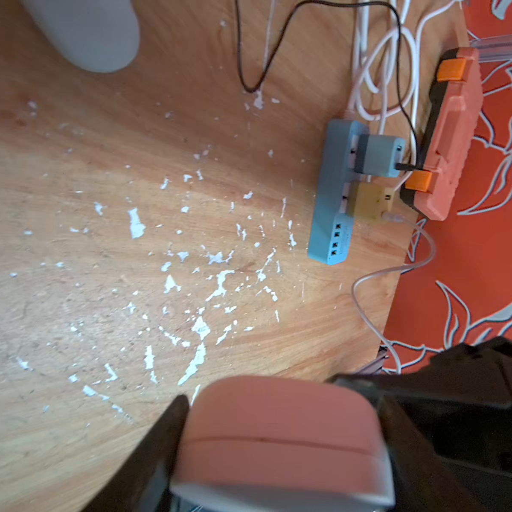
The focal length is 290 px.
Robot, how far are your fingertips from the headset case at (280, 439)? Round it.

Approximately 0.03 m.

